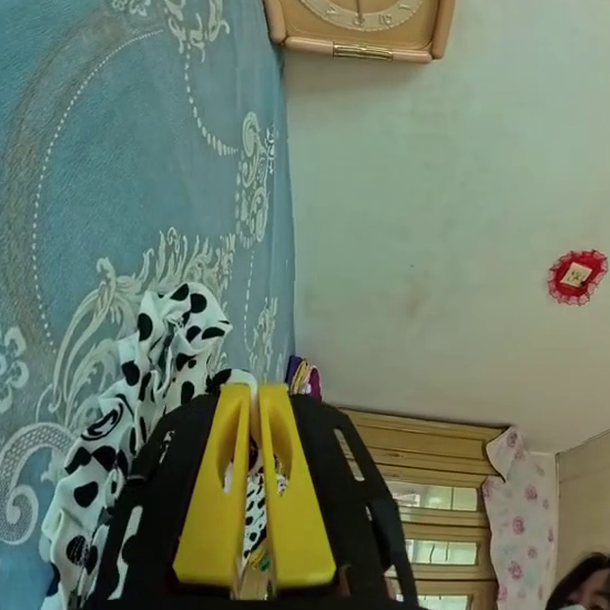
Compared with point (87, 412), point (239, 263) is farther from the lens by 38.6 centimeters.
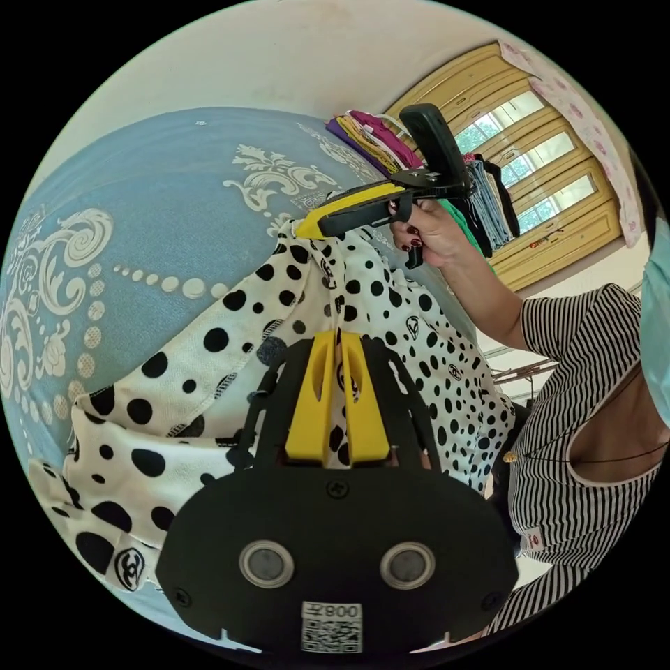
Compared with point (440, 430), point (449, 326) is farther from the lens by 10.1 centimeters.
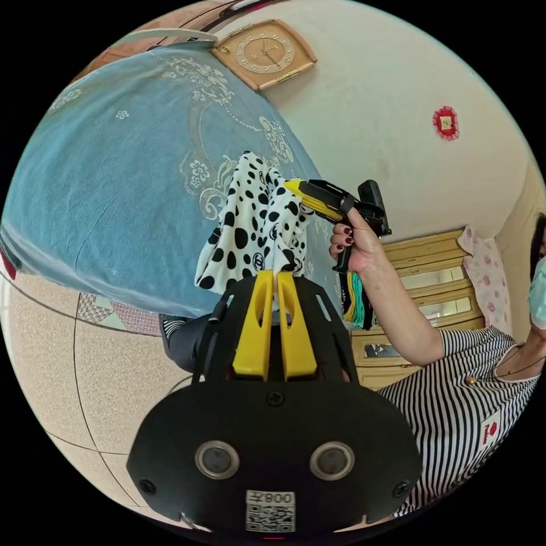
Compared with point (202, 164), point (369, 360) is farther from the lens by 153.5 centimeters.
